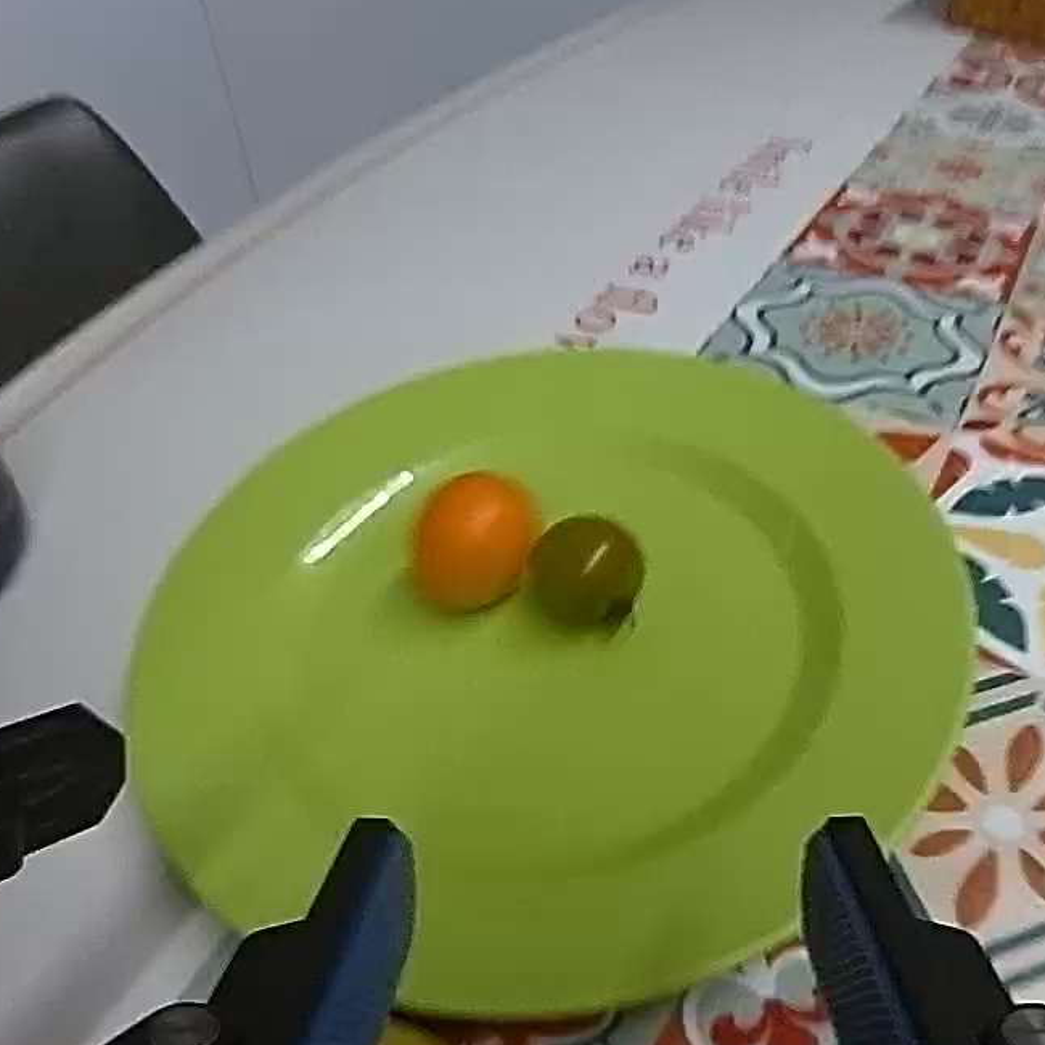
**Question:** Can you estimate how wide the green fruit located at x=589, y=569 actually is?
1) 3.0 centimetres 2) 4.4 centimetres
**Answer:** 1)

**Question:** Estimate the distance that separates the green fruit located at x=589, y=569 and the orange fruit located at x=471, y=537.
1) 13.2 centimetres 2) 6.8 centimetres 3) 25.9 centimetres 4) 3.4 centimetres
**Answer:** 4)

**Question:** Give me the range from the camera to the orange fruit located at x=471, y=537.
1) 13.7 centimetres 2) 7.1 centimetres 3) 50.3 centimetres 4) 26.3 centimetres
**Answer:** 4)

